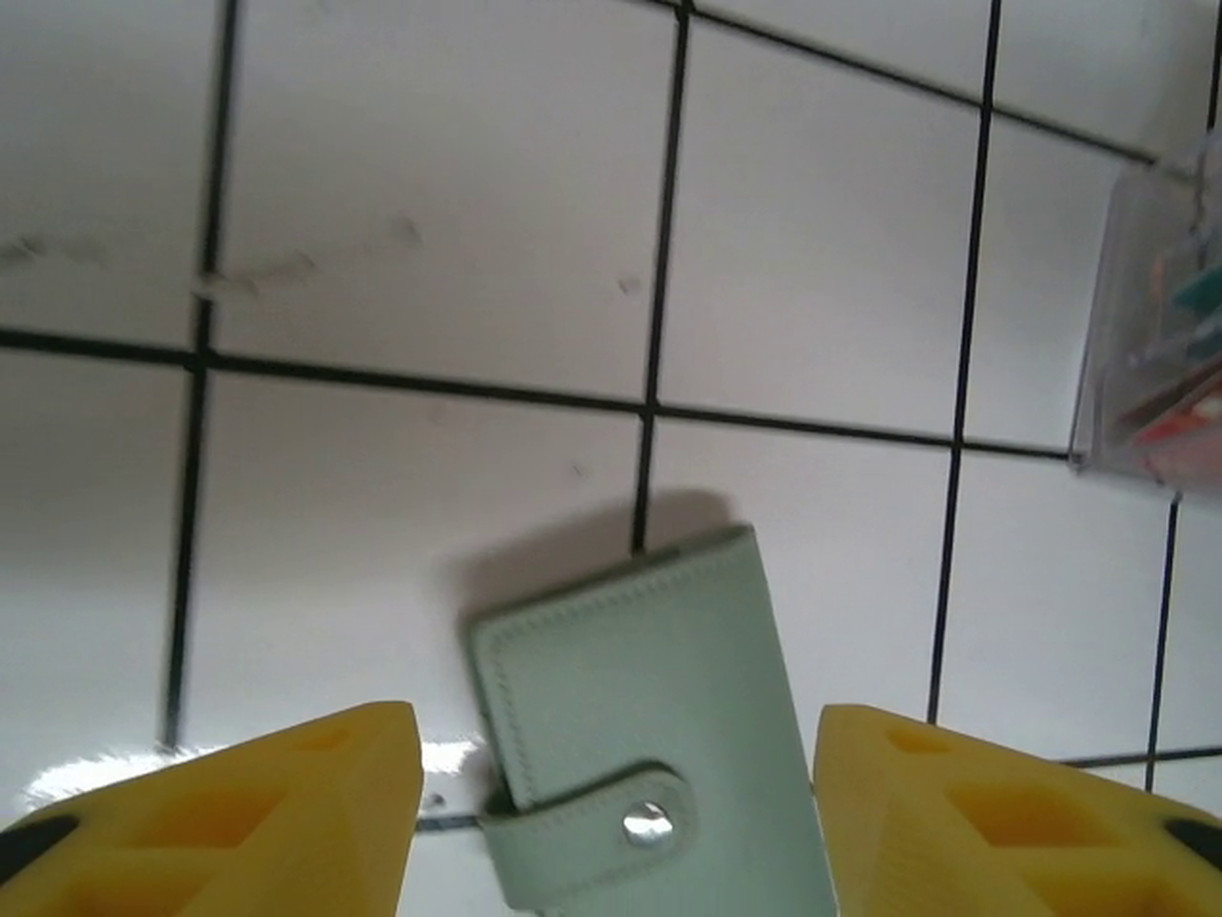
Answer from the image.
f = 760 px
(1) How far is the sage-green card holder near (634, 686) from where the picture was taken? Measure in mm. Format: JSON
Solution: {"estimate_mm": 168}
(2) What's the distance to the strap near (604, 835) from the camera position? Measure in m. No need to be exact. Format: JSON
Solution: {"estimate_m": 0.17}
